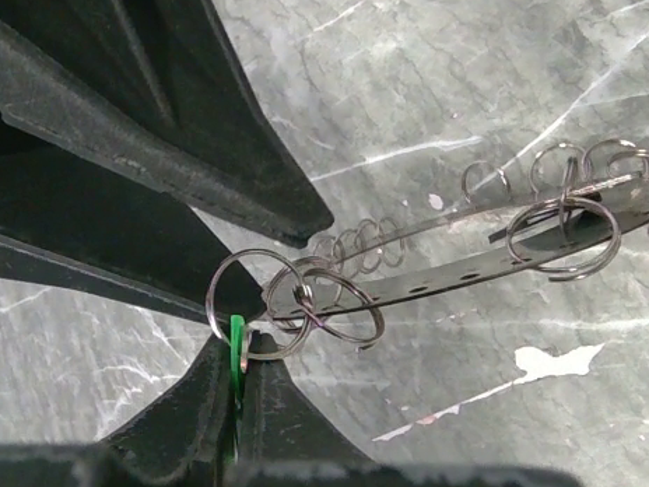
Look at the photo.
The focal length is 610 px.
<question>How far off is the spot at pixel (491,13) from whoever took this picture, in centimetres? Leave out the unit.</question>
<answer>26.3</answer>
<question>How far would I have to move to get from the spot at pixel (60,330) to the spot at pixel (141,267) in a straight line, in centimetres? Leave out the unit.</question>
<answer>39.1</answer>
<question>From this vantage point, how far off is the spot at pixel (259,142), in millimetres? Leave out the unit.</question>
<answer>122</answer>
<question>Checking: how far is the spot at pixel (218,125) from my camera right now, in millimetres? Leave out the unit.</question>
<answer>119</answer>
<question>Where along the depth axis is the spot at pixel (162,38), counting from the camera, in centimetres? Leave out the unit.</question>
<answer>12.5</answer>
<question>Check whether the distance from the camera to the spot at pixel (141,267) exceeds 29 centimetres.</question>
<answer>nope</answer>
